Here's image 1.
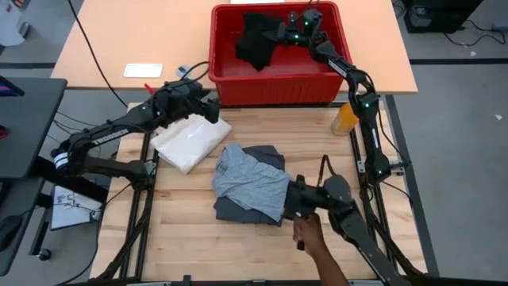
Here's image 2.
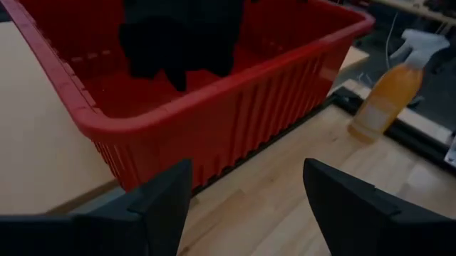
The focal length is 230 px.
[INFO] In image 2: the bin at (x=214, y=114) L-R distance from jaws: Left 2.9 centimeters.
